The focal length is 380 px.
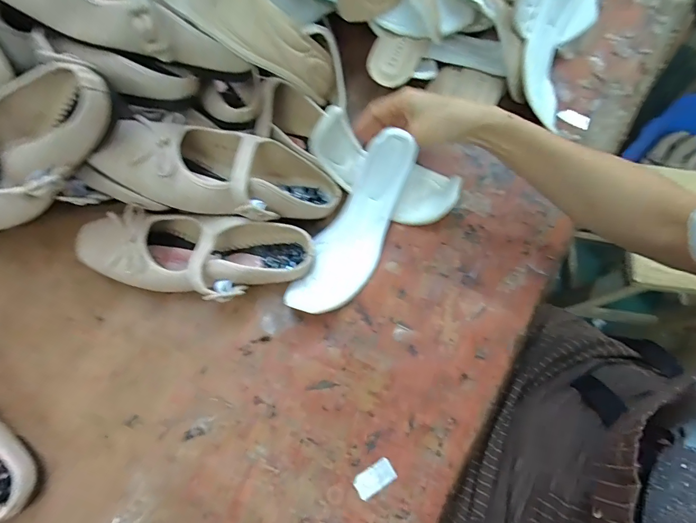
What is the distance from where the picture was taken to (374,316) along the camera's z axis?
0.428 metres

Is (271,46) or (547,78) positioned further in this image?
(547,78)

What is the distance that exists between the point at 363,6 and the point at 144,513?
590 mm

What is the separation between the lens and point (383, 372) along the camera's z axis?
0.410 metres

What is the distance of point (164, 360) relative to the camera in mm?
404

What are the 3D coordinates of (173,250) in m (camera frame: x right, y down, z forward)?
(-0.199, -0.012, 0.432)

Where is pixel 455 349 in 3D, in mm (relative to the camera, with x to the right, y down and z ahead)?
(118, 96, 418)

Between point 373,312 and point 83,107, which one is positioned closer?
point 83,107

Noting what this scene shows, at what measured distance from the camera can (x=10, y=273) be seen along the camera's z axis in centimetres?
42.4

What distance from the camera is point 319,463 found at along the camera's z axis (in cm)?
38.1

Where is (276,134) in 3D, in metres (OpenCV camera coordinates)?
(-0.082, -0.147, 0.439)

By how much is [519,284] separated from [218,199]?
34.6cm

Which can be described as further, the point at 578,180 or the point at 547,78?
the point at 547,78

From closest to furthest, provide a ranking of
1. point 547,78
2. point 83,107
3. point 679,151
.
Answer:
point 83,107 → point 547,78 → point 679,151

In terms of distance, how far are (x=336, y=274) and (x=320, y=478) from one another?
21.1cm

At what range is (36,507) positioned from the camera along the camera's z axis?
1.186 feet

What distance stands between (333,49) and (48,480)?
0.560 metres

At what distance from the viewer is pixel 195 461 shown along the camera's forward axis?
37.8 cm

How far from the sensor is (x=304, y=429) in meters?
0.390

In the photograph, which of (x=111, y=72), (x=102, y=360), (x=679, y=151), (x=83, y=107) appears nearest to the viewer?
(x=83, y=107)

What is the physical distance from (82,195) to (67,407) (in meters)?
0.218

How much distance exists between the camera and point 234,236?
43.0 centimetres

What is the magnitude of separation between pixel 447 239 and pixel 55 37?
1.405ft
